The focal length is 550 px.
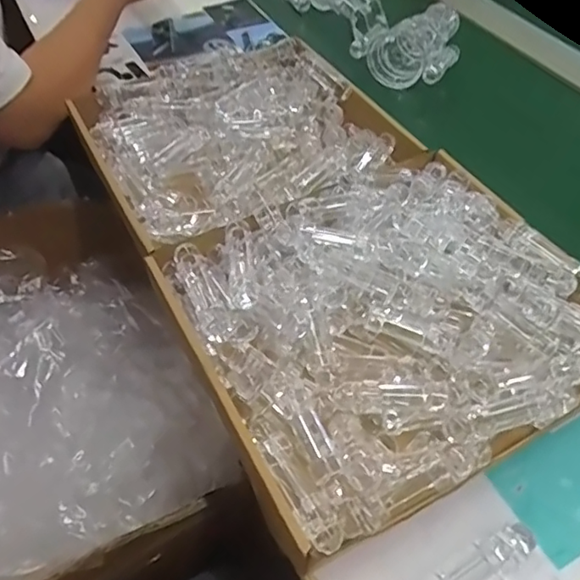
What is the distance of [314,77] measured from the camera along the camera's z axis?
26.28 inches

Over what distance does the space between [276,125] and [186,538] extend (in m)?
0.43

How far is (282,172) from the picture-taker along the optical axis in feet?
1.83

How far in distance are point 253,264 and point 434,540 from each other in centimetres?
25.0

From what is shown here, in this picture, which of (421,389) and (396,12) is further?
(396,12)

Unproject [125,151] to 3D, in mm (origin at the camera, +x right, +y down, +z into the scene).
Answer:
(-169, -143, 568)

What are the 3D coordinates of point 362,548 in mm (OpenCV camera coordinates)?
(50, 177, 377)

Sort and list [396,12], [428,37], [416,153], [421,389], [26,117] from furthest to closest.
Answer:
[396,12]
[428,37]
[26,117]
[416,153]
[421,389]

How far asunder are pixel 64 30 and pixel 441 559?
26.41 inches

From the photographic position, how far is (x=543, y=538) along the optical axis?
382mm

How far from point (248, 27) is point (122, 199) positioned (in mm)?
442

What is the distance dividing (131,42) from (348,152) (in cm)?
39.7

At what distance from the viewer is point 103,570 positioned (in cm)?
46.5

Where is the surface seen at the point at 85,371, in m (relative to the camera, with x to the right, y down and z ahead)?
(-0.213, 0.085, 0.573)

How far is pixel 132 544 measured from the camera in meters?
0.46

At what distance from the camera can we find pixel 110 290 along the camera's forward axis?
2.185ft

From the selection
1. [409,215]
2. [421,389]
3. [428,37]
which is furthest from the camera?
[428,37]

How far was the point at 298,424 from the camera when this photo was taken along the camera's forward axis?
387mm

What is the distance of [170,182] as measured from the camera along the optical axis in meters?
0.58

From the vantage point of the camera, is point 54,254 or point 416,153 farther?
point 54,254

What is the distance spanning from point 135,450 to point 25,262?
275 mm

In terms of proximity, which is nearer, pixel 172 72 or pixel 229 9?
pixel 172 72

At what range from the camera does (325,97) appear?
63.8 centimetres
